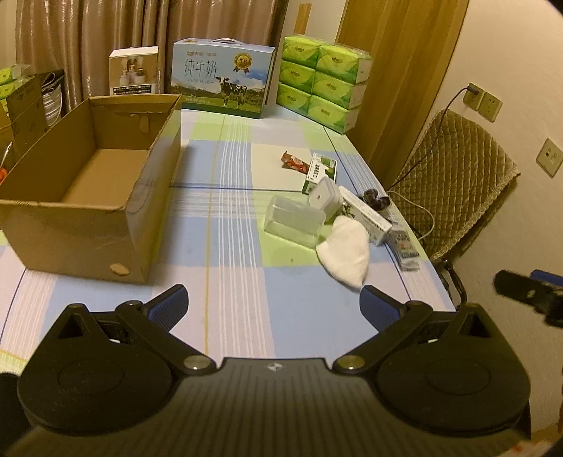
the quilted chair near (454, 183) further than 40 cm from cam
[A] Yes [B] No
A
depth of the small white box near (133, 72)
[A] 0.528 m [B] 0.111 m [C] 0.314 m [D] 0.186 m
A
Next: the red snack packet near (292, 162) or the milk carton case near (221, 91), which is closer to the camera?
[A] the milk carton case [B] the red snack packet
B
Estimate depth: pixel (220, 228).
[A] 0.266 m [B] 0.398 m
B
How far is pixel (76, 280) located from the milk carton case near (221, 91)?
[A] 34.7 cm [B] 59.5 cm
B
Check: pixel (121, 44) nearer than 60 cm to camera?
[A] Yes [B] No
B
